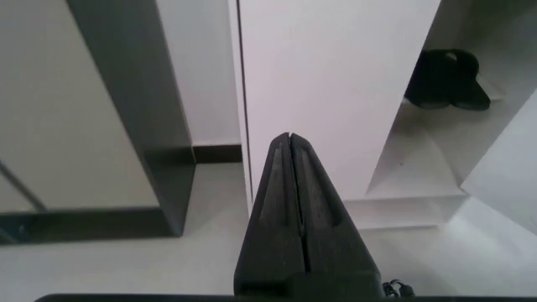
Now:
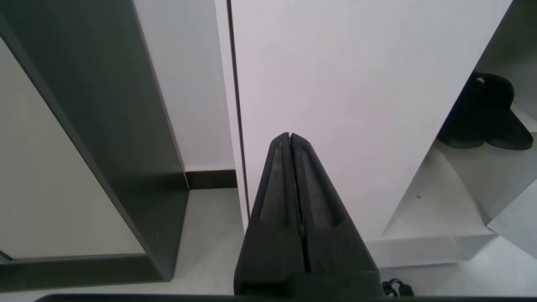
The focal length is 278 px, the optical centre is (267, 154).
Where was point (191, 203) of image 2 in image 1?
[198, 176]
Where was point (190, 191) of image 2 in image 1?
[197, 165]
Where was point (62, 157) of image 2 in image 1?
[102, 105]
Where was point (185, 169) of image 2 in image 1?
[193, 143]
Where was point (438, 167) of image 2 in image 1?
[419, 138]
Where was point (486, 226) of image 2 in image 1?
[459, 187]
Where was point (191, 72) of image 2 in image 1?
[201, 51]
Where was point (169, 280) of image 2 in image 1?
[178, 236]
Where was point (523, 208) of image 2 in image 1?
[487, 166]
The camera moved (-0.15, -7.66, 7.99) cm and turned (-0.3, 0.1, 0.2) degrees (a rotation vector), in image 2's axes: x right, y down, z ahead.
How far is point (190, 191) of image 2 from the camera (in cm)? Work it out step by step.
In image 1: (197, 165)
Lens distortion: small
With the camera's turn undone = (197, 165) rotated by (0.3, -0.1, -0.2) degrees = (197, 164)
Shift in y = 164 - 191 = -27 px
Pixels from centre = 164 - 154 = 10 px
Depth = (focal length · move down - pixels from centre · move ahead) / shift = (278 · (-7.66) - 10 · 7.99) / (-27) = (-2129.48 - 79.9) / (-27) = -2209.38 / (-27) = 81.8 cm
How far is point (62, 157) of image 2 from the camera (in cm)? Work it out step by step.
In image 1: (102, 105)
Lens distortion: small
With the camera's turn undone = (102, 105) rotated by (0.3, -0.1, -0.2) degrees = (101, 104)
Shift in y = 104 - 157 = -53 px
Pixels from centre = 104 - 154 = -50 px
Depth = (focal length · move down - pixels from centre · move ahead) / shift = (278 · (-7.66) - (-50) · 7.99) / (-53) = (-2129.48 - (-399.5)) / (-53) = -1729.98 / (-53) = 32.6 cm
